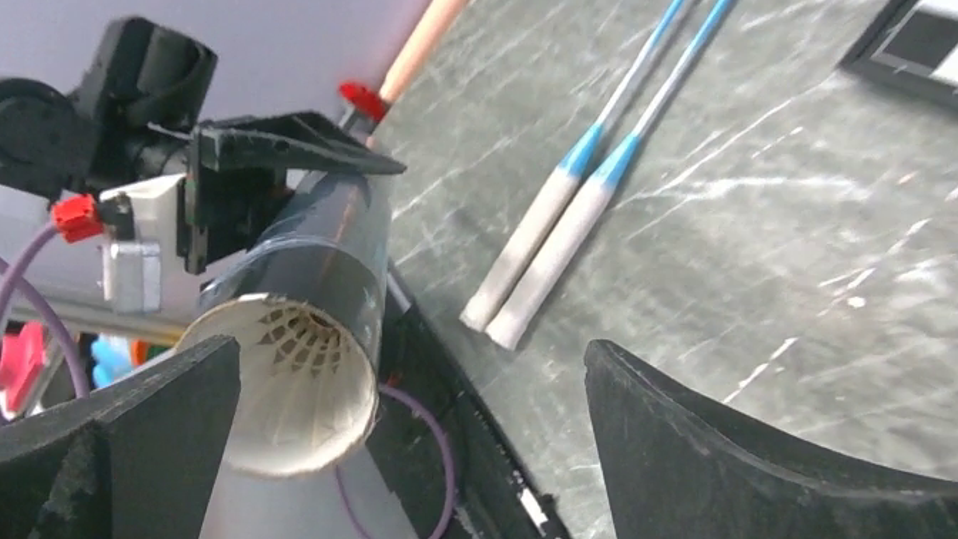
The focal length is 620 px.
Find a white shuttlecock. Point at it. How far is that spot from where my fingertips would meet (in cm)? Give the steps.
Where the fingertips would meet: at (409, 349), depth ≈ 14.9 cm
White shuttlecock: at (307, 405), depth ≈ 21.4 cm
Ahead = object depth - fingertip depth = 21.4 - 14.9 = 6.5 cm
Right of the fingertips ≈ -3.8 cm
Down from the fingertips ≈ 2.8 cm
Distance = √(ahead² + right² + down²) = √(6.5² + (-3.8)² + 2.8²) = 8.0 cm
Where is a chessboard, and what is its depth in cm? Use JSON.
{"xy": [940, 49], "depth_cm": 36.9}
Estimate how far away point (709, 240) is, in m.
0.455
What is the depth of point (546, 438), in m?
0.502
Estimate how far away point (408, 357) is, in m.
0.623
